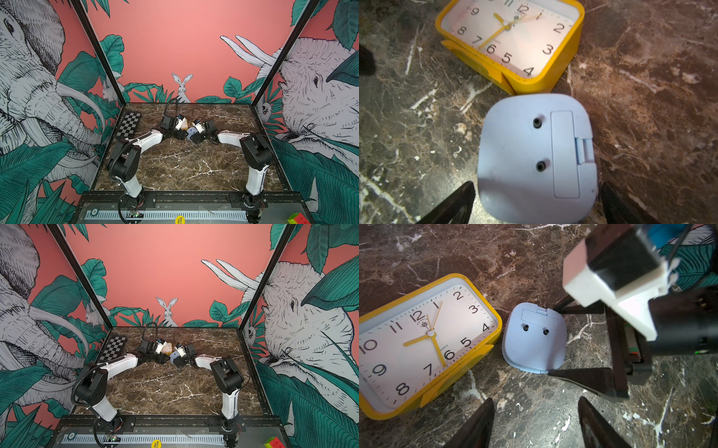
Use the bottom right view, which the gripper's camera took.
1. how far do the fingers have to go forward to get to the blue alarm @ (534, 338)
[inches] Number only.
3.6
